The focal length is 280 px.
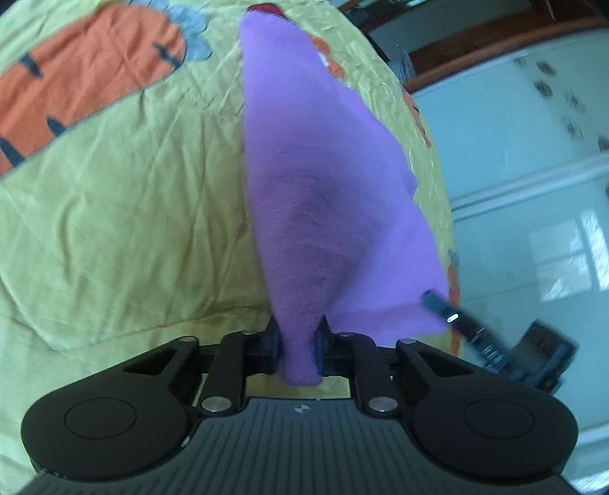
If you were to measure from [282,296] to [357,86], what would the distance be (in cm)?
38.0

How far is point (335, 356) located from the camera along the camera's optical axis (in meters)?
0.09

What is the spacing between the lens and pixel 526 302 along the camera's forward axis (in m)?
0.60

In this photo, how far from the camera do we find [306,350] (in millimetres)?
116

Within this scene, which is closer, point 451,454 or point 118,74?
point 451,454

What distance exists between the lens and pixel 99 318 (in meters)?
0.09

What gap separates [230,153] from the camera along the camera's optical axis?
0.17 meters

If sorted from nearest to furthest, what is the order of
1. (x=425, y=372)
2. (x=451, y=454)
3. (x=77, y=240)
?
(x=451, y=454)
(x=425, y=372)
(x=77, y=240)

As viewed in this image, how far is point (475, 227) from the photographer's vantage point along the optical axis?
79.9 centimetres

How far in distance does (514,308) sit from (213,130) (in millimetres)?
830

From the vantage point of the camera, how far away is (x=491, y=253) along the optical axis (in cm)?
73.2

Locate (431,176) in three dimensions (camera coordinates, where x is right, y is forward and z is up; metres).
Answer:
(0.272, 0.534, 0.167)

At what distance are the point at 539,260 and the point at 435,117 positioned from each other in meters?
0.84

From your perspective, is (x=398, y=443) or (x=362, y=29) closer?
(x=398, y=443)

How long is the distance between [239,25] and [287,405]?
0.947 feet

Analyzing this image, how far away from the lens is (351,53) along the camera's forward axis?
0.41m

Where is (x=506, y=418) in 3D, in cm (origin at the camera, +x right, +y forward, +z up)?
(4.9, 4.6, -3.9)

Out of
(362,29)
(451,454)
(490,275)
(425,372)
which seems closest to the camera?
(451,454)

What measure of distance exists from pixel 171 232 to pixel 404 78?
173.0 centimetres

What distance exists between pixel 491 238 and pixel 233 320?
87.8 cm

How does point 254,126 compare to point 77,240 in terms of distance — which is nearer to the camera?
point 77,240

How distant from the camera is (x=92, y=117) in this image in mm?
101

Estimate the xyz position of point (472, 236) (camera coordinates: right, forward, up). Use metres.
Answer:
(0.557, 0.799, 0.064)
